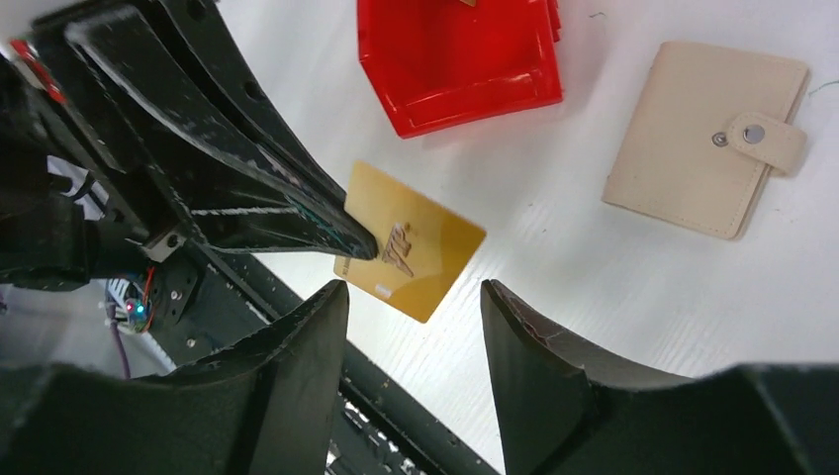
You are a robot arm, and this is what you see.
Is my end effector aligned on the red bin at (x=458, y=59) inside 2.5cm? No.
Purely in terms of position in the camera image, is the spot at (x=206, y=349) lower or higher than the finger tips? Lower.
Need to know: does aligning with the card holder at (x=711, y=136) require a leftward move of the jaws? No.
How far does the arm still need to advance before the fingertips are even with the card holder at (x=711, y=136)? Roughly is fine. Roughly 0.12m.
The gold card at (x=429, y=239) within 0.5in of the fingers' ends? No.
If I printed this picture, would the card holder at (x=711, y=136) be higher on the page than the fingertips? Yes.
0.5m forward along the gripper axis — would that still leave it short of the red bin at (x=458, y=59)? No.
